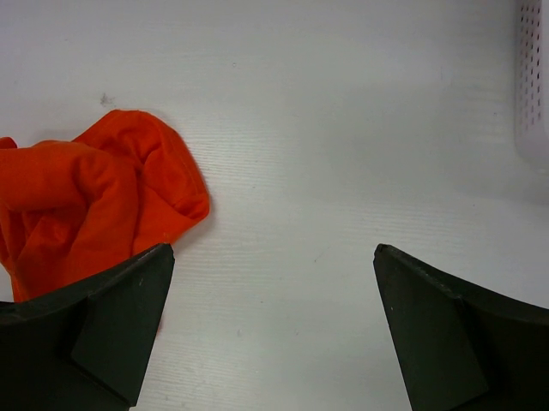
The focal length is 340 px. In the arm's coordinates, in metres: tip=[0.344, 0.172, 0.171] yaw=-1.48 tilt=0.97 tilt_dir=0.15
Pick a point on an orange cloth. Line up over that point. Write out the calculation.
Orange cloth: pixel (87, 201)
Going straight down, the gripper lands at: (293, 246)
Error right in the picture ≈ -0.182 m
Error up in the picture ≈ 0.042 m
Picture right, in the arm's axes = (cos(yaw), sin(yaw)) = (cos(-1.48), sin(-1.48)) = (0.091, -0.996)
Picture up, in the arm's axes = (-sin(yaw), cos(yaw)) = (0.996, 0.091)
Move = error right · picture right + error up · picture up = -0.182 · (0.091, -0.996) + 0.042 · (0.996, 0.091) = (0.025, 0.185) m
Target = tip + move = (0.344, 0.172) + (0.025, 0.185) = (0.369, 0.357) m
Length of the move = √(0.025² + 0.185²) = 0.187 m
Lined up before moving (within 0.02 m)? 0.187 ≥ 0.02, so no
